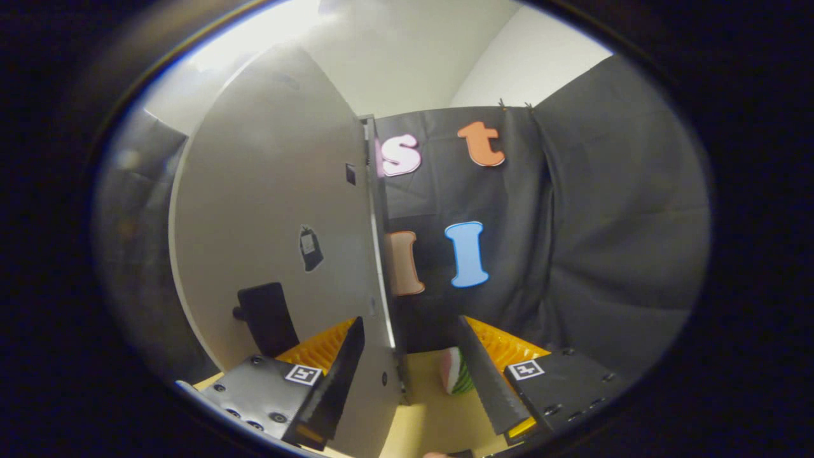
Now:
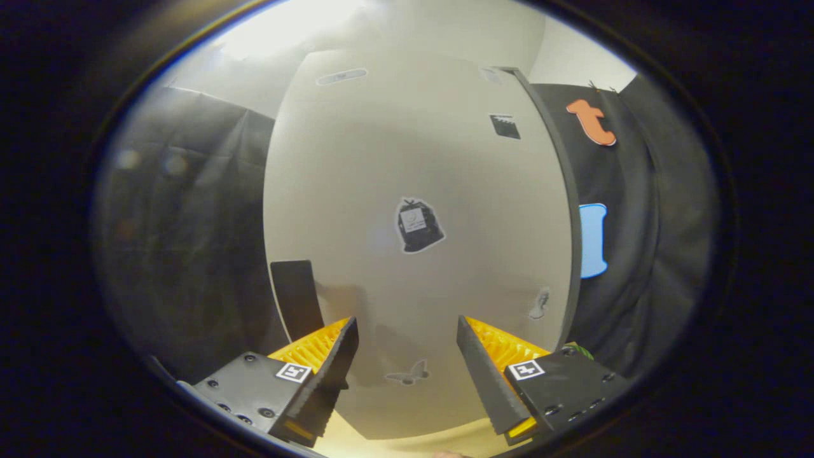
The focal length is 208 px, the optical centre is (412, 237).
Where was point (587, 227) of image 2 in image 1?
[461, 243]
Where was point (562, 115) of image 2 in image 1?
[450, 140]
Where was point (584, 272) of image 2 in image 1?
[461, 282]
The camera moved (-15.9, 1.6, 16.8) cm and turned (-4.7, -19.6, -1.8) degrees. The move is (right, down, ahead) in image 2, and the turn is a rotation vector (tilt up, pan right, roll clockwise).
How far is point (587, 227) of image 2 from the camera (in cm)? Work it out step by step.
Same point in image 1: (461, 243)
Lens distortion: too large to triangulate
Estimated depth: about 54.7 cm
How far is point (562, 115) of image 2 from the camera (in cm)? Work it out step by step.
Same point in image 1: (450, 140)
Lens distortion: too large to triangulate
Estimated depth: about 52.2 cm
